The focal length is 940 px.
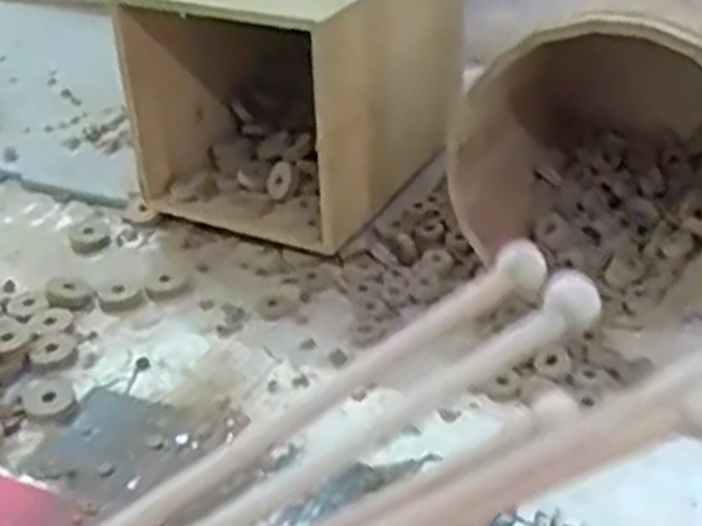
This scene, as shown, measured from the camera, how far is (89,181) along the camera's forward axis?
3.037 ft

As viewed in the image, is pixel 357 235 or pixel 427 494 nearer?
pixel 427 494

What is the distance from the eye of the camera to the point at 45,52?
1100 mm

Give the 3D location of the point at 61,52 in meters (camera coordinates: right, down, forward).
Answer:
(-0.335, -0.245, 1.092)

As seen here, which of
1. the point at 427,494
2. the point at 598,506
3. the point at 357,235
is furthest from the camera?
the point at 357,235

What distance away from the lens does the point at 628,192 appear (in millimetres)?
795

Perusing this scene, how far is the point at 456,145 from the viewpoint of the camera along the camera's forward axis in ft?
2.263

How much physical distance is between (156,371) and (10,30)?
0.604 m

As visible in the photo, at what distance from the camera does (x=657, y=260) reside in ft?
2.351

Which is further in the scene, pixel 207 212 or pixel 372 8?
pixel 207 212

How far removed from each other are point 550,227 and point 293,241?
209 mm

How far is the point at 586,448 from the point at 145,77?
0.548 metres

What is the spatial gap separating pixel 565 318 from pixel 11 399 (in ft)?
1.532

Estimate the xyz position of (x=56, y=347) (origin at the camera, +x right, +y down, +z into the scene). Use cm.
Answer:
(-22.1, 6.4, 71.2)

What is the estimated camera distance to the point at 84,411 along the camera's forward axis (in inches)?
26.33

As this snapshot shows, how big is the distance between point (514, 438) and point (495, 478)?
0.016 m

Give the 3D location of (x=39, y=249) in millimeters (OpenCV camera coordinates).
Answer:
(-272, -12, 826)

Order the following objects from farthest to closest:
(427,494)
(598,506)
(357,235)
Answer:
(357,235) > (598,506) > (427,494)

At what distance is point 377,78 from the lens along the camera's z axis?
75.5cm

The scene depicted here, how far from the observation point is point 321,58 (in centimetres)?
67.9

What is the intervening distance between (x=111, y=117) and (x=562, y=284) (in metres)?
0.763

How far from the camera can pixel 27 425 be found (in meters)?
0.651

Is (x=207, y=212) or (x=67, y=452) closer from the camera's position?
(x=67, y=452)
